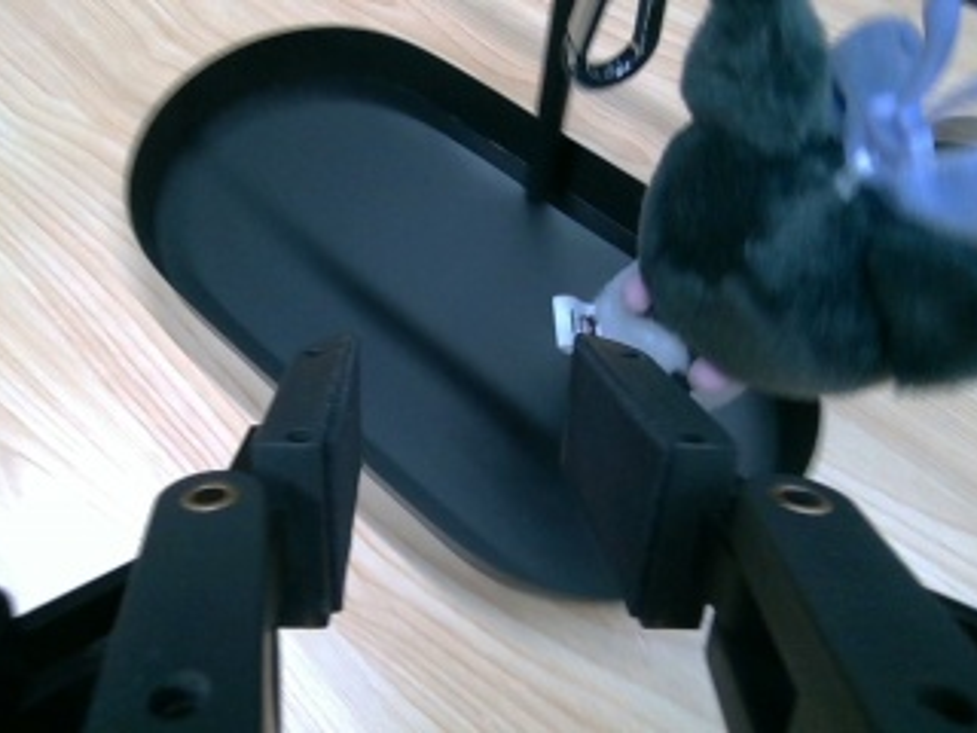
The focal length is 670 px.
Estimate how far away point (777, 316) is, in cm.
14.3
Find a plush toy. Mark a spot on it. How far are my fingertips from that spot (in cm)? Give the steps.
Where the fingertips would meet: at (463, 404), depth ≈ 11.2 cm
Plush toy: at (831, 196), depth ≈ 13.0 cm
Ahead = object depth - fingertip depth = 13.0 - 11.2 = 1.8 cm
Right of the fingertips ≈ 7.4 cm
Down from the fingertips ≈ -4.0 cm
Total distance = sqrt(ahead^2 + right^2 + down^2) = sqrt(1.8^2 + 7.4^2 + (-4.0)^2) = 8.6 cm
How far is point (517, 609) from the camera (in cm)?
23.2
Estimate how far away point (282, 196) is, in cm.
30.2
